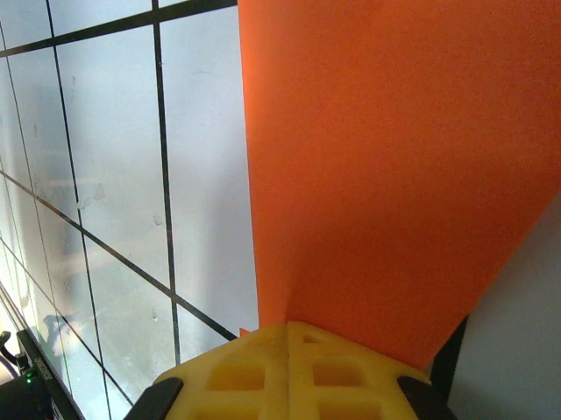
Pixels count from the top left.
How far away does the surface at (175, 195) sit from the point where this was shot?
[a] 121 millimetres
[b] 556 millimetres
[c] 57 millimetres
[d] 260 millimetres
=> a
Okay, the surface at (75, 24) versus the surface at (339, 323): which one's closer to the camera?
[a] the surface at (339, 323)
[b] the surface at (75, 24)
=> a
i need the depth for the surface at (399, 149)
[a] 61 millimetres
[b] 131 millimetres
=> a
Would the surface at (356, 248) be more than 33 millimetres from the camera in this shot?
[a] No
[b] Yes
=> b
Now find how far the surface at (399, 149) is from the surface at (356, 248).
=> 22 millimetres
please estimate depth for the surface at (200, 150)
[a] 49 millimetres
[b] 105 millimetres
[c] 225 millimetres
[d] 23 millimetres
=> b
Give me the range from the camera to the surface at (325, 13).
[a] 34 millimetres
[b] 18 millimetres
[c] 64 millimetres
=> c
